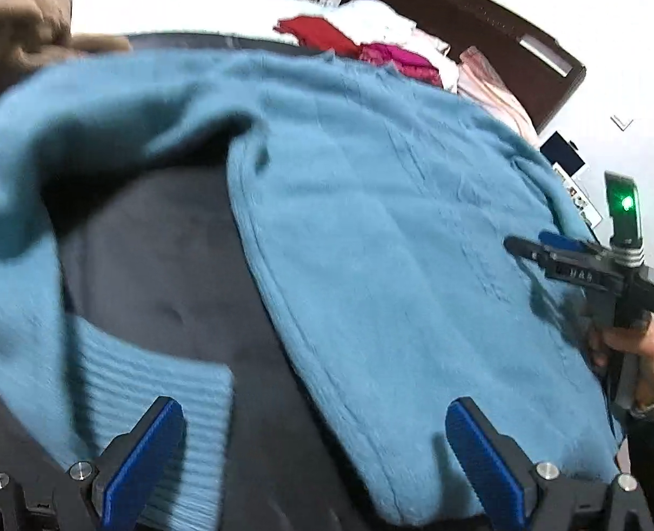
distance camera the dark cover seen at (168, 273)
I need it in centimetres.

The depth is 14.4 cm.

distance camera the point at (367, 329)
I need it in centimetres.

The depth is 15.6 cm.

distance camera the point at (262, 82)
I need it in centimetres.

The depth is 26.0 cm.

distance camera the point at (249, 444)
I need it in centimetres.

The depth is 11.1 cm.

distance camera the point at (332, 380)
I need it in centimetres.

The depth is 13.3 cm.

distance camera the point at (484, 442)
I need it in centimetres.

The depth is 7.9 cm.

